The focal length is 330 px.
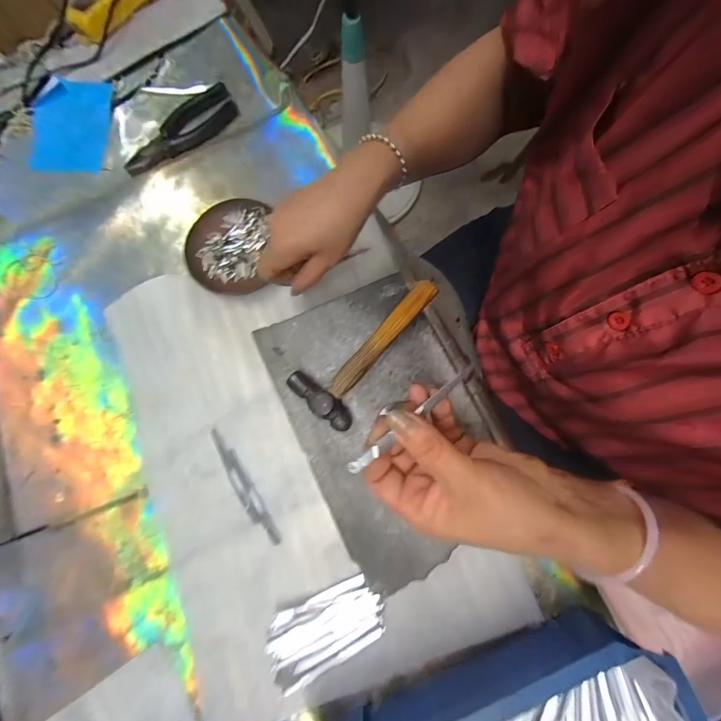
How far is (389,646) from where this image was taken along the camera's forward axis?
0.31 meters

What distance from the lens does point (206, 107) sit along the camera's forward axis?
1.442 ft

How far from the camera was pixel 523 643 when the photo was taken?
28.8 centimetres

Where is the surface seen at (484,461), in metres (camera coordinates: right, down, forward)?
(0.073, 0.059, 0.195)

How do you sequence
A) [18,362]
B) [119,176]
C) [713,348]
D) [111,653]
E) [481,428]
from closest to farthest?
[713,348]
[481,428]
[111,653]
[18,362]
[119,176]

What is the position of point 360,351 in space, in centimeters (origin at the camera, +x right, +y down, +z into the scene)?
(0.0, -0.8, 29.0)

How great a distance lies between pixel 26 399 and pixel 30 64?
0.49 m

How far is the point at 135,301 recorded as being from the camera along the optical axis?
1.194ft

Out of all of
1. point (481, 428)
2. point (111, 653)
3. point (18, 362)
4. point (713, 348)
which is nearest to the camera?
point (713, 348)

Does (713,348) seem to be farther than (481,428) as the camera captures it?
No

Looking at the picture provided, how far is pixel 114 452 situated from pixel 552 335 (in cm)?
43.9

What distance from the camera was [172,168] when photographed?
1.357 ft

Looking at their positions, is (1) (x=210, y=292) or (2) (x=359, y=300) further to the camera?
(1) (x=210, y=292)

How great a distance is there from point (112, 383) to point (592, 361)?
0.45 meters

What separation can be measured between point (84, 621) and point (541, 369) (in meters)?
0.49

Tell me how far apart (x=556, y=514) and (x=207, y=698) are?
35.2 cm

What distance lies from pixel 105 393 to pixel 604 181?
1.576ft

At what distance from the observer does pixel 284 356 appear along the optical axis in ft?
1.00

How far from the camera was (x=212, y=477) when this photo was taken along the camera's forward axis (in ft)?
1.12

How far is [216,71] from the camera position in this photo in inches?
18.19

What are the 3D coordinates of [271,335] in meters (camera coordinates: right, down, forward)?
(-0.083, -0.023, 0.308)

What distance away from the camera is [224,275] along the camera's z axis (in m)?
0.37

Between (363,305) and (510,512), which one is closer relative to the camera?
(510,512)
